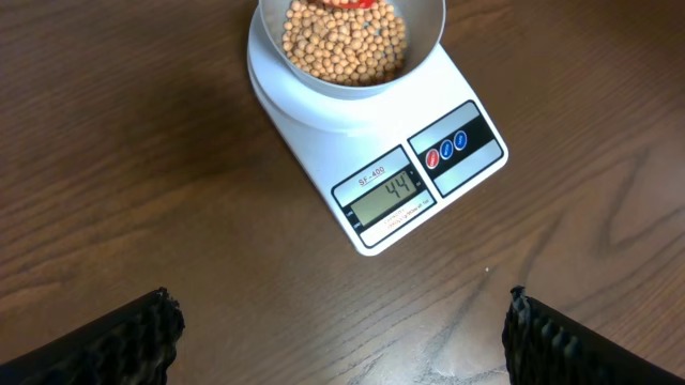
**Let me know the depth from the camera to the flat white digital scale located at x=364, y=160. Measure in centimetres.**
approx. 26.8 centimetres

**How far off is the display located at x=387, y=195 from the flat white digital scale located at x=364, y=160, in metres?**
approx. 0.032 metres

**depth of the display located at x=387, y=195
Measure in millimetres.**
approx. 270 millimetres

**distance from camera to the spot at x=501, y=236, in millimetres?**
approx. 294 millimetres

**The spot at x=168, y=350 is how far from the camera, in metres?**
approx. 0.096 metres

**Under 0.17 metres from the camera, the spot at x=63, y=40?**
no

